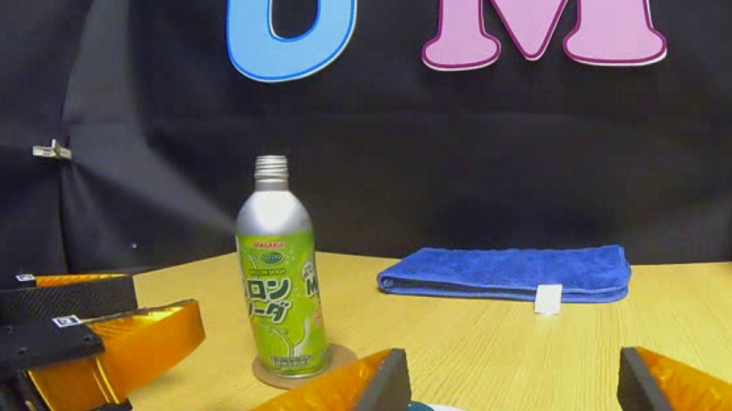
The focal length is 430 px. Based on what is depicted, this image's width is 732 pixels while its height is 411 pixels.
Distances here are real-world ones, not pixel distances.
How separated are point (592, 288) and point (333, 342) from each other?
0.332 meters

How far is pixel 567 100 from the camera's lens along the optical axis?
58.7cm

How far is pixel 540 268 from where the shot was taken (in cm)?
57.1

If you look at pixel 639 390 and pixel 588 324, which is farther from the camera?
pixel 588 324

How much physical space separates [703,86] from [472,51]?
38.4 cm

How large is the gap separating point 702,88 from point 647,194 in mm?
223

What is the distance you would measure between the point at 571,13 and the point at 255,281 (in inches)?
23.68

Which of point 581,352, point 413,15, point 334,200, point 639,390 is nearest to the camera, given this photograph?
point 639,390

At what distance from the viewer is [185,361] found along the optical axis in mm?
381

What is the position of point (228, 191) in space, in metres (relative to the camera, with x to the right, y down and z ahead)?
(-0.342, -0.033, 0.993)

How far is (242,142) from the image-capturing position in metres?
0.928

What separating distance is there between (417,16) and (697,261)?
701 mm

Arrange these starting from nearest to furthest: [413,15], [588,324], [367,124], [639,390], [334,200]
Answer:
1. [639,390]
2. [588,324]
3. [413,15]
4. [367,124]
5. [334,200]

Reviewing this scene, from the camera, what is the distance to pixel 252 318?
347mm

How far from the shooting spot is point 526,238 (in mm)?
693

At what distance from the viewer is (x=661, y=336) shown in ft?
1.071

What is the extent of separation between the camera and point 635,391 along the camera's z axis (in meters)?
0.101

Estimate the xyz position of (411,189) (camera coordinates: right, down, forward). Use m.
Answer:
(0.084, -0.032, 0.767)

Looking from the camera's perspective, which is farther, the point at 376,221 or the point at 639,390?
the point at 376,221

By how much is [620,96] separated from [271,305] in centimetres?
58.4

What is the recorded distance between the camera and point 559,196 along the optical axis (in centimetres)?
64.4

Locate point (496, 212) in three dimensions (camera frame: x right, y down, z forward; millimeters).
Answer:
(224, 14, 704)

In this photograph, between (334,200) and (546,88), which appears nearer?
(546,88)
